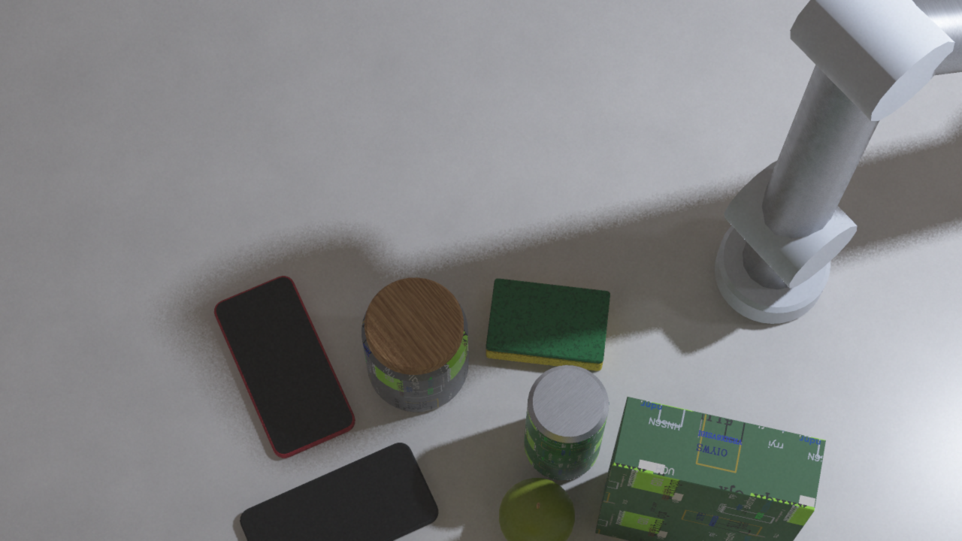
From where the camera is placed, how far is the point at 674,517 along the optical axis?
1426 mm

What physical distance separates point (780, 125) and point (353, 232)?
1.350 feet

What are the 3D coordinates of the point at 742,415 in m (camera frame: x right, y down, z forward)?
(0.230, 0.128, 1.570)

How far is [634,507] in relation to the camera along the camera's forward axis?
56.15 inches

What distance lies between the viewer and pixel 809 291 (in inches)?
62.06

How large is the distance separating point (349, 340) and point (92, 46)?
1.282ft

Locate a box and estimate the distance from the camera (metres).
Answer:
[706,478], 1.331 metres

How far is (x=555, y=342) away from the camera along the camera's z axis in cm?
156.7

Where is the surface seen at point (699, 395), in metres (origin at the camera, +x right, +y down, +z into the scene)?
(0.192, 0.110, 1.577)

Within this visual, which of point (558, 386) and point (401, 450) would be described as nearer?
point (558, 386)

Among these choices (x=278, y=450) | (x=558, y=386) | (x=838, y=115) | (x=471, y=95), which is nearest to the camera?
(x=838, y=115)

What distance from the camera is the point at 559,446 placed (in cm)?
145.1

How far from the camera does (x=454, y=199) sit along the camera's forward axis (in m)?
1.65

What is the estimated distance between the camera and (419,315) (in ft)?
4.88

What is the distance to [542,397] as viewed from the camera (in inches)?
57.02

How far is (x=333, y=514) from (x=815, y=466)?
42.7 centimetres

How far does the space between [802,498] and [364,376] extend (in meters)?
0.43

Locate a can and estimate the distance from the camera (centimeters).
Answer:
[565, 421], 144.1 centimeters
